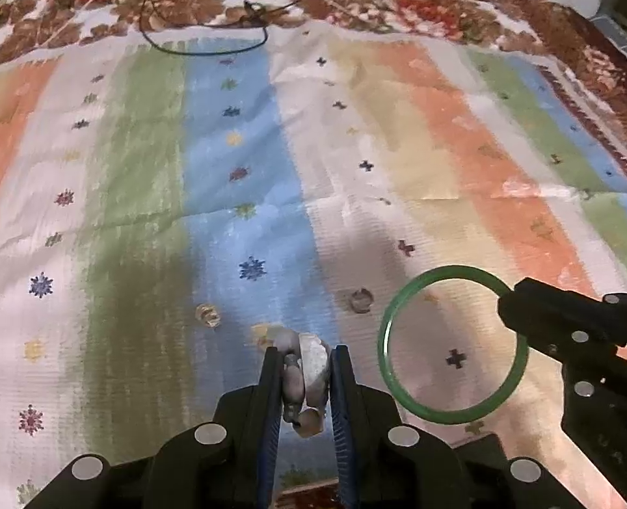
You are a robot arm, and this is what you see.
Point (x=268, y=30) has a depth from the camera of 61.0 cm.
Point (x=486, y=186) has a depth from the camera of 44.0 cm.
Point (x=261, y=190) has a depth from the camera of 38.5 cm.
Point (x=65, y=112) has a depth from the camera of 42.6 cm.
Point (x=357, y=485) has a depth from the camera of 6.5 cm.
